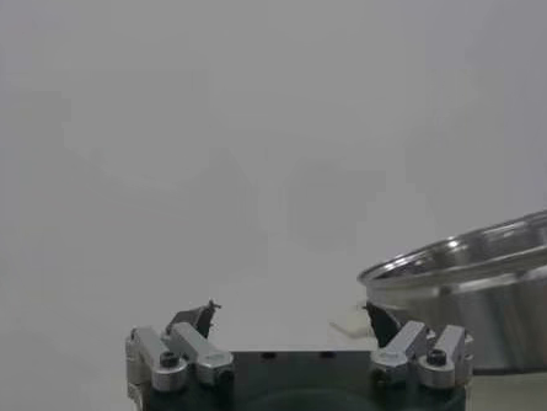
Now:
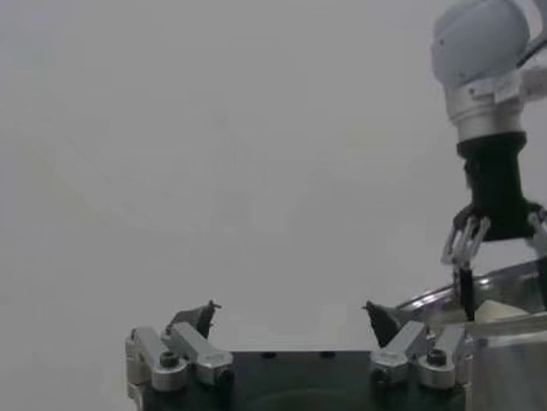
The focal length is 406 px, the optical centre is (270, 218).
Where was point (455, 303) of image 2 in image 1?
[426, 265]
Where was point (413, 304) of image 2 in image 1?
[385, 267]
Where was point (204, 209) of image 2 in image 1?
[180, 185]
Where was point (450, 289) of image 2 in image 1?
[421, 252]
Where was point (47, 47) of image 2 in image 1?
[10, 20]
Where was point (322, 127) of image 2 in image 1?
[296, 100]
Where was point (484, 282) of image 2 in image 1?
[454, 245]
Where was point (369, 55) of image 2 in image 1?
[342, 27]
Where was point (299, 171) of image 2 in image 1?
[274, 145]
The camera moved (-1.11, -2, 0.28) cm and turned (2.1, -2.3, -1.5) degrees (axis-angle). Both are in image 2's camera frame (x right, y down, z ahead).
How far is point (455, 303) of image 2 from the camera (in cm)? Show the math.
In image 1: (426, 265)
Lens distortion: small
Corrected for the turn = (426, 265) rotated by (-2.1, 2.3, 1.5) degrees = (444, 285)
Parallax in y = 285 - 303 = -18 px
Pixels from centre = 285 - 218 = 67 px
Depth = (focal length * move down - pixels from centre * move ahead) / parallax = (406 * (-2) - 67 * 0.28) / (-18) = (-812 - 18.76) / (-18) = -830.76 / (-18) = 46.2 cm
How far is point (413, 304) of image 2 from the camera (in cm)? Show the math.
In image 1: (385, 267)
Lens distortion: small
Corrected for the turn = (385, 267) rotated by (-2.1, 2.3, 1.5) degrees = (402, 286)
Parallax in y = 286 - 304 = -18 px
Pixels from centre = 286 - 218 = 68 px
Depth = (focal length * move down - pixels from centre * move ahead) / parallax = (406 * (-2) - 68 * 0.28) / (-18) = (-812 - 19.04) / (-18) = -831.04 / (-18) = 46.2 cm
